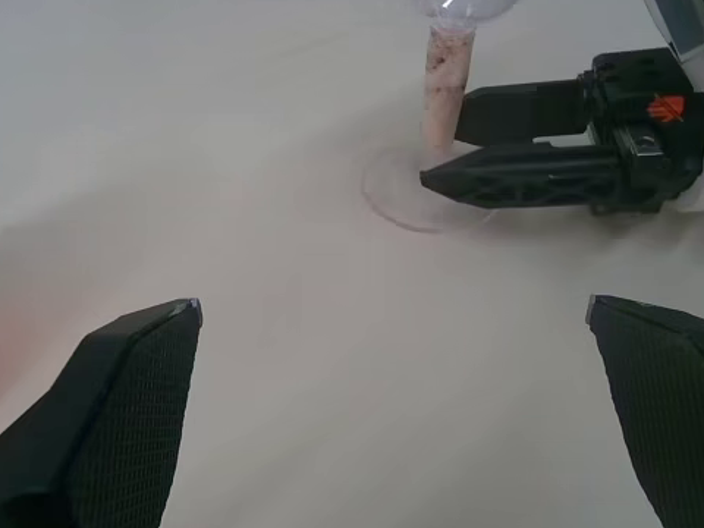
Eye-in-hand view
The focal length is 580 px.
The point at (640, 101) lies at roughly 9 inches from the camera.
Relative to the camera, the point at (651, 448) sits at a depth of 3 inches.
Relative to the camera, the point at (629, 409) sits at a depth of 3 inches.
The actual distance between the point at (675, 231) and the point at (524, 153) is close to 3 inches.
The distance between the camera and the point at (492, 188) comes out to 9 inches.
